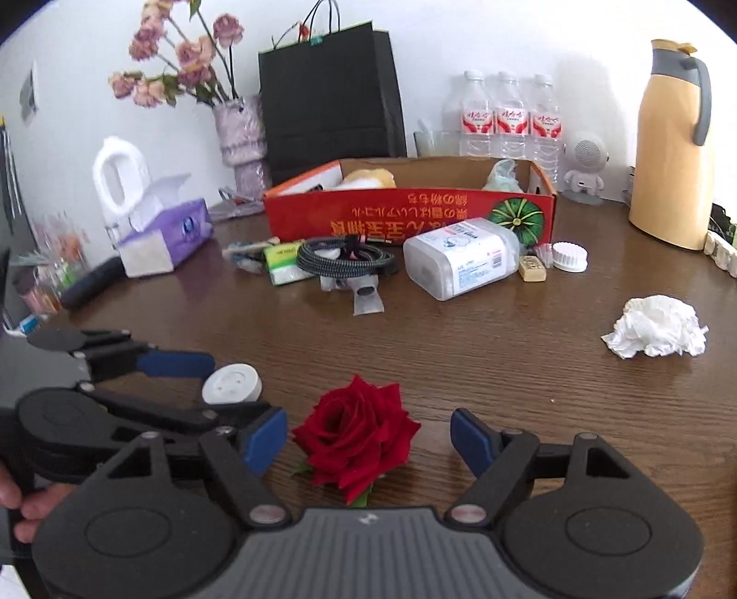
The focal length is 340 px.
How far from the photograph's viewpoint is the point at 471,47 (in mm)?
441

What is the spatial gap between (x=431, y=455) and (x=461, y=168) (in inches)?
18.09

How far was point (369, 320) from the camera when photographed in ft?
0.87

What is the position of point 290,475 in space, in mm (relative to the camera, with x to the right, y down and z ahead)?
(-42, 75, 164)

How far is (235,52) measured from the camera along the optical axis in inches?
21.62

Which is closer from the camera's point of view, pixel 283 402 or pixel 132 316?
pixel 283 402

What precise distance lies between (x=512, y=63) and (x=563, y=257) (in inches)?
17.23

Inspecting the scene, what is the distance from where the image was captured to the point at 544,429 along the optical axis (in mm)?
164

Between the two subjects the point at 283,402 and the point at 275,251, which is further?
the point at 275,251

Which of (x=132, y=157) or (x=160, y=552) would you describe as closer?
(x=160, y=552)

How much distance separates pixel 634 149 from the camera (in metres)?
0.43

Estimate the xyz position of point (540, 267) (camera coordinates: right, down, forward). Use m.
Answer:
(0.155, -0.059, 0.282)

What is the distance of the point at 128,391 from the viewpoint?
22.7 cm

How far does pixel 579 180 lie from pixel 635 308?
40.6 centimetres

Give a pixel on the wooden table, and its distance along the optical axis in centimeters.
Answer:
(507, 358), 21.2 centimeters

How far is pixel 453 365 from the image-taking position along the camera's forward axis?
21.4 centimetres

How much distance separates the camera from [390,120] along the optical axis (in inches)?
20.11

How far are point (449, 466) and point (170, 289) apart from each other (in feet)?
1.25

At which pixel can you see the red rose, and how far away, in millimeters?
(357,437), 123 millimeters
